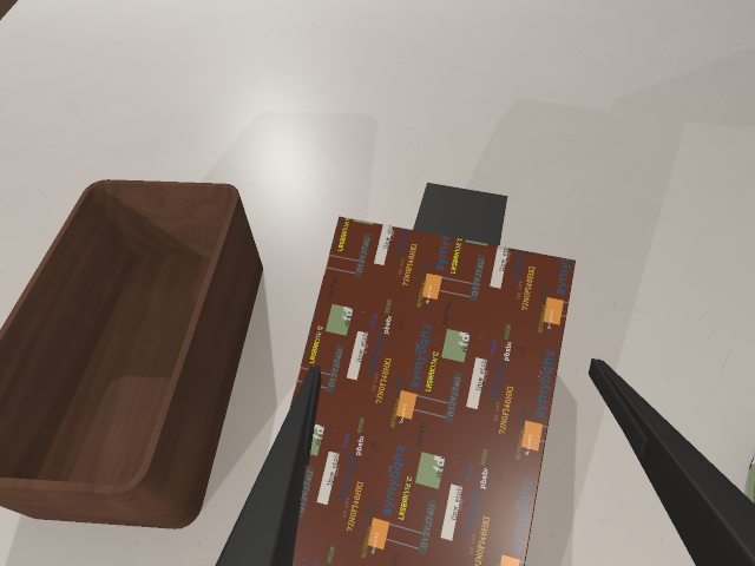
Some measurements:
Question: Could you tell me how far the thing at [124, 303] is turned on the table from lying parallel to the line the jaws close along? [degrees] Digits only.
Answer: 85

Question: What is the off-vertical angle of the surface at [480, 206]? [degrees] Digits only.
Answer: 90

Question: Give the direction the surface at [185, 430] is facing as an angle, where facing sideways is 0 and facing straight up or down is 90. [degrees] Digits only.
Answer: 0

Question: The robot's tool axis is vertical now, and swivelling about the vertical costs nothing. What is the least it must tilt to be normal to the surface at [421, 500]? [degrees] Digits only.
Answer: 25

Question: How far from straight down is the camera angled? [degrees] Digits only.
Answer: 36

